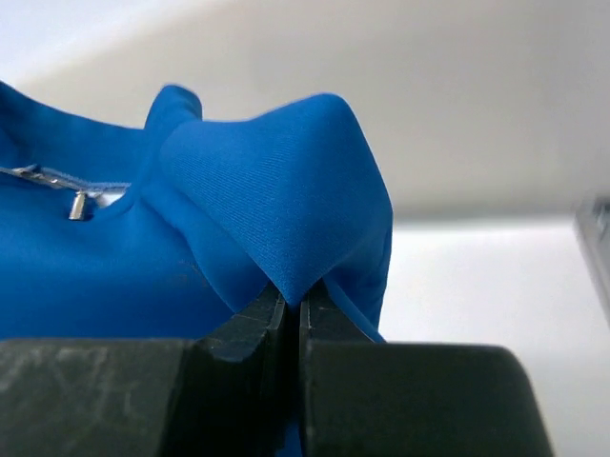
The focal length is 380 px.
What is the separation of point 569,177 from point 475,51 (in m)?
0.321

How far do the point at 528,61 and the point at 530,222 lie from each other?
0.990 ft

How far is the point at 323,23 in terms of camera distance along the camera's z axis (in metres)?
0.540

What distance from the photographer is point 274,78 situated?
2.045 ft

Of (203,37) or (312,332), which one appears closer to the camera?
(312,332)

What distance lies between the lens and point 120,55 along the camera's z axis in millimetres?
634

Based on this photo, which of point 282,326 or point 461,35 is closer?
point 282,326

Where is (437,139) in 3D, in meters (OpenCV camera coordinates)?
(0.220, -0.154, 0.665)

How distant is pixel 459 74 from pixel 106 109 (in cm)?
65.6

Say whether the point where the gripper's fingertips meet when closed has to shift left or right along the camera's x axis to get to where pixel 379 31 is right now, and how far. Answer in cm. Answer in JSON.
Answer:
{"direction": "right", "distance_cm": 10.2}

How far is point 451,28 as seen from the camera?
518mm

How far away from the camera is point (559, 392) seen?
510 mm

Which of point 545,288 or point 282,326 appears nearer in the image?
point 282,326

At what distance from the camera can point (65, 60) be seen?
2.167 feet

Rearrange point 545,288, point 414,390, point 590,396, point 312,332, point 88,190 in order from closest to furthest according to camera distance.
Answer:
1. point 414,390
2. point 312,332
3. point 88,190
4. point 590,396
5. point 545,288

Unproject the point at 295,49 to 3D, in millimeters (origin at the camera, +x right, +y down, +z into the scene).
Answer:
(-27, -274, 577)

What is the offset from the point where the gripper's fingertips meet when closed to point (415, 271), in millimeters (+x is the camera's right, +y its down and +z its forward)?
(197, 68, 556)

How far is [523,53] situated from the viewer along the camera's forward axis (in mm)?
528

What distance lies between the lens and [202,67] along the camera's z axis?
0.627 meters

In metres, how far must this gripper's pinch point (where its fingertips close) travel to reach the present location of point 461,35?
0.519

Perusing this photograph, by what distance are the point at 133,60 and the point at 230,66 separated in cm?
17.3

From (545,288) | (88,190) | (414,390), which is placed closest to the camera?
(414,390)

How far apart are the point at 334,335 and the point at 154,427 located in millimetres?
53

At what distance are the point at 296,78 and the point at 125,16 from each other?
0.284m

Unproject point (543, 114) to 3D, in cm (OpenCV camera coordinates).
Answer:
(37.0, -17.8, 59.4)

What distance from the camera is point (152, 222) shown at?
22.6cm

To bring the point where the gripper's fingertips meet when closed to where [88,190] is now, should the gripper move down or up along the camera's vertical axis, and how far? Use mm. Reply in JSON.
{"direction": "up", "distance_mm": 43}
